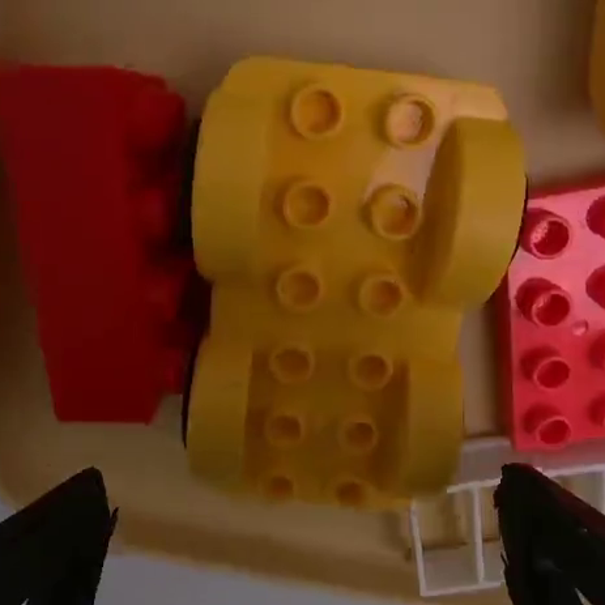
Q: Suppose a hand passes sideways just in front of the lens, blocking the red studded brick seen at (586, 312) later than the red block seen at (84, 242). From which side, right or left, did it enter?
A) right
B) left
A: B)
Q: Counting pixel columns from the left edge, does the red studded brick seen at (586, 312) sit in a higher-numbered column than the red block seen at (84, 242)?
A) no
B) yes
A: B)
